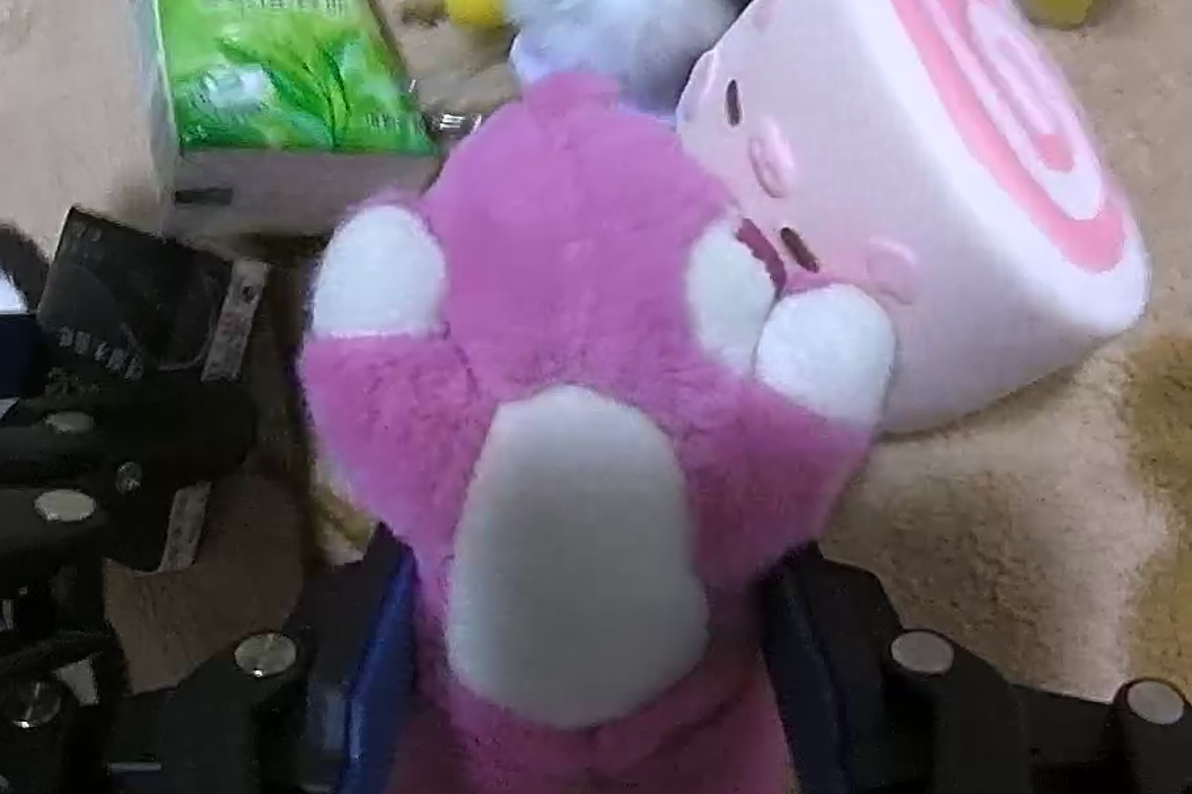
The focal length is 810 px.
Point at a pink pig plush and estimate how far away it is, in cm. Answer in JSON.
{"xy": [564, 371], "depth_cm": 9.5}
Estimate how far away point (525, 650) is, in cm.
8.9
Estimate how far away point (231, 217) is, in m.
0.14
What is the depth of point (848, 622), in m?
0.08
